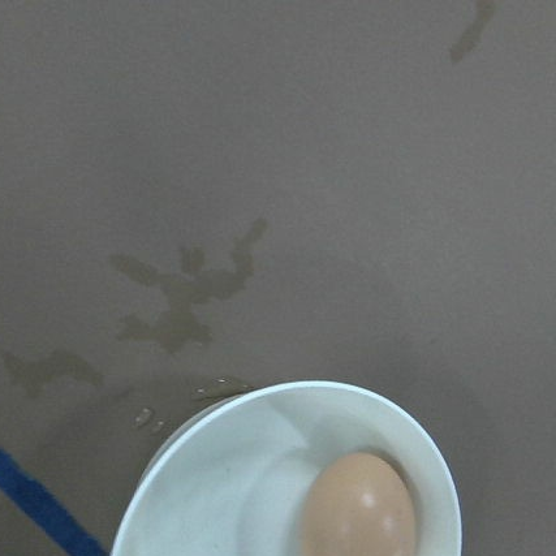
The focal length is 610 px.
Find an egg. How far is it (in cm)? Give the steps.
Pixel: (357, 517)
Opposite edges: (301, 535), (414, 535)
Span in the image = 414 − 301 = 113 px
Physical span ≈ 4.1 cm
Distance from the camera = focal length × physical span ÷ span in the image = 610 × 4.1 ÷ 113 = 22.1 cm
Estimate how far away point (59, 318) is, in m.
0.209
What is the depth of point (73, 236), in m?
0.209
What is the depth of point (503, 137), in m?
0.270
